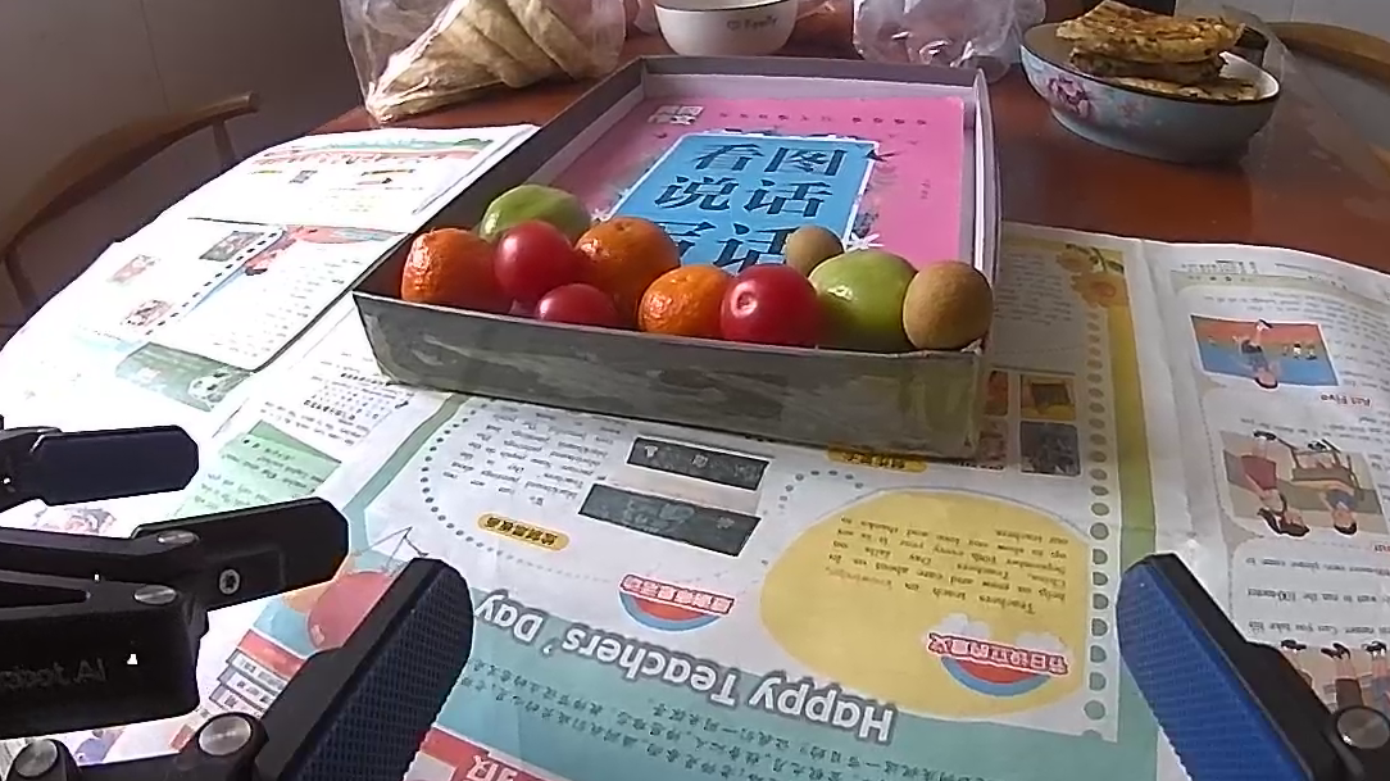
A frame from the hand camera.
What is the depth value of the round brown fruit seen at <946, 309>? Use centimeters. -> 22 centimeters.
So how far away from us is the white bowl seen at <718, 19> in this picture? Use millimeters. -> 545 millimeters.
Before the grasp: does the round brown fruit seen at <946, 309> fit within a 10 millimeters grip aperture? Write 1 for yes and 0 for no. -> 0
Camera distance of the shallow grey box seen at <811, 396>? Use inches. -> 9 inches.
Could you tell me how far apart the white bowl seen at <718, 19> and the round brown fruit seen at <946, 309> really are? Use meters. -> 0.41 meters.
